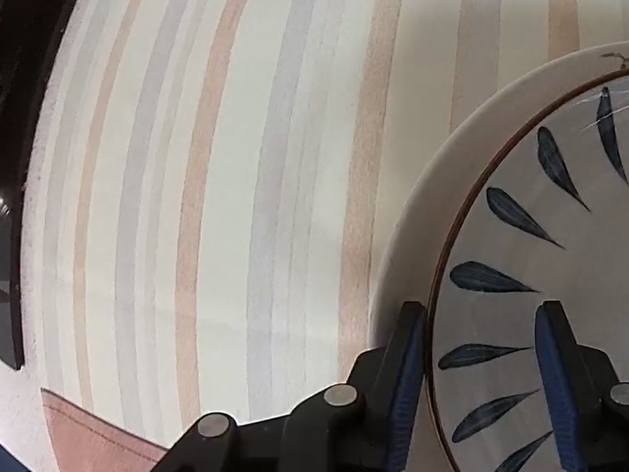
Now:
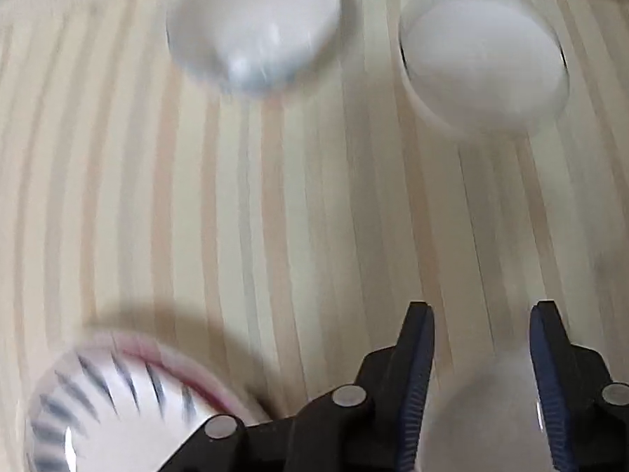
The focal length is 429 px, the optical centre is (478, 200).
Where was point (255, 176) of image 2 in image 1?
out of view
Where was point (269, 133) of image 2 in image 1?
out of view
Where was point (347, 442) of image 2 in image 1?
on the gripper
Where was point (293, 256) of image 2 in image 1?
out of view
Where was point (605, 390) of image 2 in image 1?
on the gripper
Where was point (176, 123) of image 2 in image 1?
out of view
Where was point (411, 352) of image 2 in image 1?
on the gripper
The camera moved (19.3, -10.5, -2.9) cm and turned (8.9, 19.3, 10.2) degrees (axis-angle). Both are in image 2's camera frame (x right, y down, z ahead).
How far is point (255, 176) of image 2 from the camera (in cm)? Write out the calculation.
Match in image 1: out of view, so can't triangulate
Depth by eye ≈ 26.6 cm
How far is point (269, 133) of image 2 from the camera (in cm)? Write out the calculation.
Match in image 1: out of view, so can't triangulate
Depth by eye ≈ 27.9 cm
